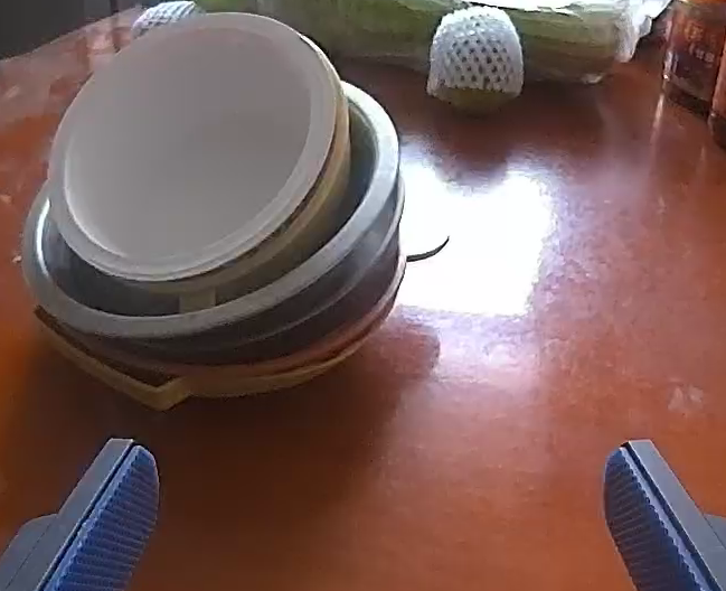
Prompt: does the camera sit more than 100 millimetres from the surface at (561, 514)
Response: yep

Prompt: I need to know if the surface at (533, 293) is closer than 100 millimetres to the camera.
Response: nope

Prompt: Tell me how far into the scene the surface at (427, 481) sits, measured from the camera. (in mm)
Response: 222 millimetres

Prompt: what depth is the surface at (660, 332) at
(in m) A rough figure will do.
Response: 0.28 metres

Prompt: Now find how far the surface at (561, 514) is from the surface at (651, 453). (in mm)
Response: 115 millimetres

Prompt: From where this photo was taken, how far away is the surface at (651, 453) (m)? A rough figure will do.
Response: 0.11 metres

